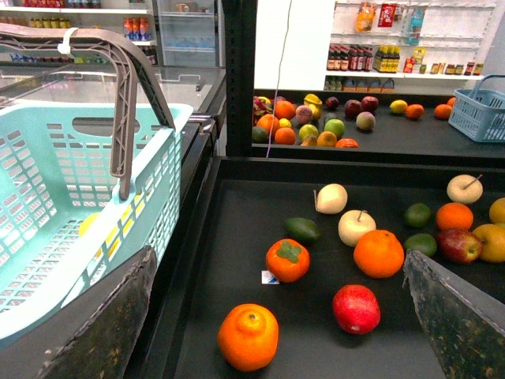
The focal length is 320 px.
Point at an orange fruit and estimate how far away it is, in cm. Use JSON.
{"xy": [248, 335], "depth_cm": 45.4}
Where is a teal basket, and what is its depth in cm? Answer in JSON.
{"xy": [58, 183], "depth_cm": 52.6}
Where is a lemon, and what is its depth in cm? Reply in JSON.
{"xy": [398, 106], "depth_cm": 159.4}
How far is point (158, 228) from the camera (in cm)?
40.5
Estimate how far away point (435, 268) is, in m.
0.09
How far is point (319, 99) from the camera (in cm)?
160.9
